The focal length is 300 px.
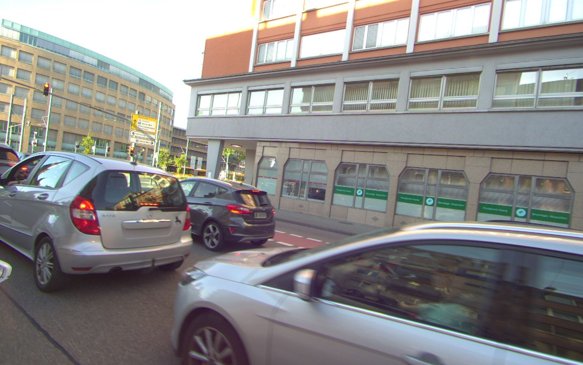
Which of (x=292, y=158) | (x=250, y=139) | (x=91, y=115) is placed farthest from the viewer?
(x=91, y=115)

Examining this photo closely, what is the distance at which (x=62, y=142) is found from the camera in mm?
66921

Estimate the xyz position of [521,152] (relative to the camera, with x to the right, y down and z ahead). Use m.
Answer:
(9.25, -1.49, 12.13)

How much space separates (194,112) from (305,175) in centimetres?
1051

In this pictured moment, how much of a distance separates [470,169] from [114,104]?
83.8m

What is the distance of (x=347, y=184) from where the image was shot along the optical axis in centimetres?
1665

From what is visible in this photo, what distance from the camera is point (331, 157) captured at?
1658 cm

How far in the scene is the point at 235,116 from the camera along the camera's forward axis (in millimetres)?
20026

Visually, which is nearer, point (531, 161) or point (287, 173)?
point (531, 161)

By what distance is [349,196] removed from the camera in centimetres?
1603

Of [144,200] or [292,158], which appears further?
[292,158]

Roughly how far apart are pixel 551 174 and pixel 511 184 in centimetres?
137

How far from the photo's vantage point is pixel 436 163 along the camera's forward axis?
545 inches

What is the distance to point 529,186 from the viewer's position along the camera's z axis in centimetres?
1246

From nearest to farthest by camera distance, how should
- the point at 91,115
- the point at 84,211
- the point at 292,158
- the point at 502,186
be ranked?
1. the point at 84,211
2. the point at 502,186
3. the point at 292,158
4. the point at 91,115

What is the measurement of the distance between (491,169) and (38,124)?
81.2m

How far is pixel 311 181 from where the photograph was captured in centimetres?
1729

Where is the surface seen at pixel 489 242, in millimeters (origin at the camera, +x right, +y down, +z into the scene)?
(941, 237, 1429)

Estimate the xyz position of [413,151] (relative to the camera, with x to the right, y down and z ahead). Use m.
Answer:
(5.76, -1.80, 14.29)

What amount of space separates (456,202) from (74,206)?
14.0 meters

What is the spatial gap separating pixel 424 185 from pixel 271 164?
8961 mm

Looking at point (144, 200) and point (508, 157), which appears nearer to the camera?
point (144, 200)

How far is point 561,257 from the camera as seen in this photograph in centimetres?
129
